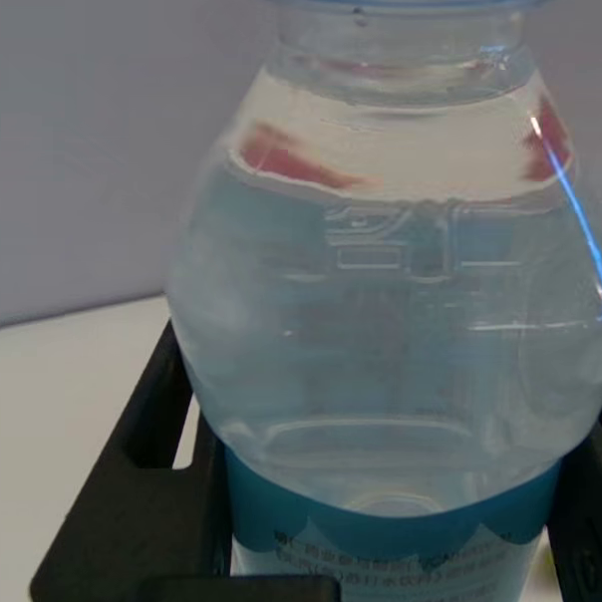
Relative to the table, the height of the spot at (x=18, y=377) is 0.0 cm.
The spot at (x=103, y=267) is 3.1 cm above the table.
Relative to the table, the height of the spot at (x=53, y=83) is 14.9 cm.
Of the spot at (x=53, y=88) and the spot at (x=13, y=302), the spot at (x=13, y=302) is lower.
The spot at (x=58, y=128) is 12.5 cm above the table.
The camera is 28.2 cm above the table.
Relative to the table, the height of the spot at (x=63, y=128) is 12.4 cm.
